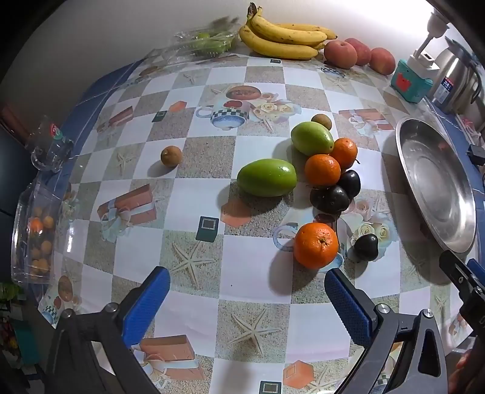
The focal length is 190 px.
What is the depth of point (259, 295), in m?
0.16
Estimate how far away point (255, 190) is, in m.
0.17
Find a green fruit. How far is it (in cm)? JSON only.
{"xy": [265, 177], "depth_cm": 16.4}
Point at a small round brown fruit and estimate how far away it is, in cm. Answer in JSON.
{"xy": [170, 156], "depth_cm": 19.2}
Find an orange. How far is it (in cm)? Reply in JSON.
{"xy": [315, 244], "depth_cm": 13.9}
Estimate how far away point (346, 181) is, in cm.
17.0
